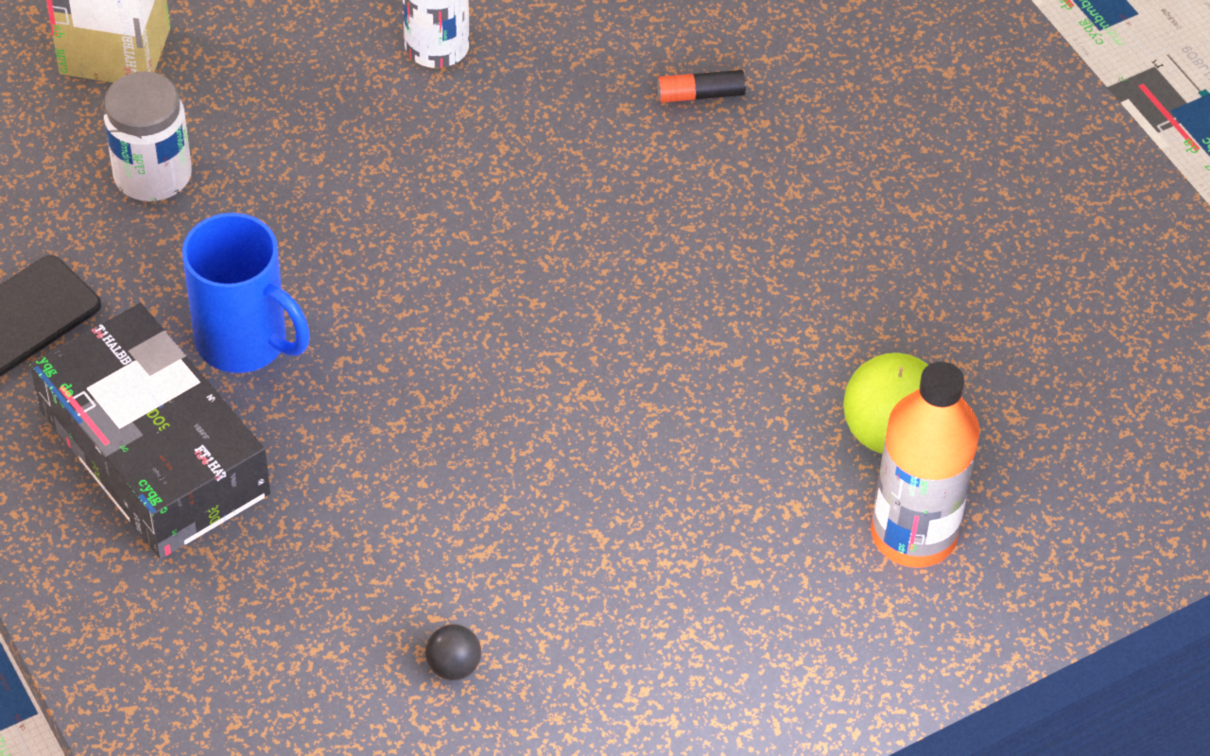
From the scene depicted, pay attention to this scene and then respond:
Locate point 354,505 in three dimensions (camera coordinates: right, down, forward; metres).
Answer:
(-0.186, 0.094, 2.318)

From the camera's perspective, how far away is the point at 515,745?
2.201 meters

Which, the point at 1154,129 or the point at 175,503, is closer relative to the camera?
the point at 175,503

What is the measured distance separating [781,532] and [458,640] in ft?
0.872

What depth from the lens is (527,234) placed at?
2.473m

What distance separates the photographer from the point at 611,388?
7.828 feet

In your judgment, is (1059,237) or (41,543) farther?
(1059,237)

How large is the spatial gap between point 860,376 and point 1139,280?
0.278m

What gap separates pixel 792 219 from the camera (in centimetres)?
248.8

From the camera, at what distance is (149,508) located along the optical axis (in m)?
2.240

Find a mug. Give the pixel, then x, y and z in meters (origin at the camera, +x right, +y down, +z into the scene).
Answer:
(238,294), at (-0.270, -0.062, 2.310)

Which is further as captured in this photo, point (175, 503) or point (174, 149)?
point (174, 149)

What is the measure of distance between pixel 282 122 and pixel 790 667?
64.2 centimetres

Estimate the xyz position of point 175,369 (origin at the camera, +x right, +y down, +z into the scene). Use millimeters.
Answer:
(-317, -7, 2314)

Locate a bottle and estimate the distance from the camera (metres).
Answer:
(925, 470), 2.196 metres

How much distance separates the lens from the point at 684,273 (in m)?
2.454

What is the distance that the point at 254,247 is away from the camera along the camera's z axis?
2365mm

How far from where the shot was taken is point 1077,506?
2.332m
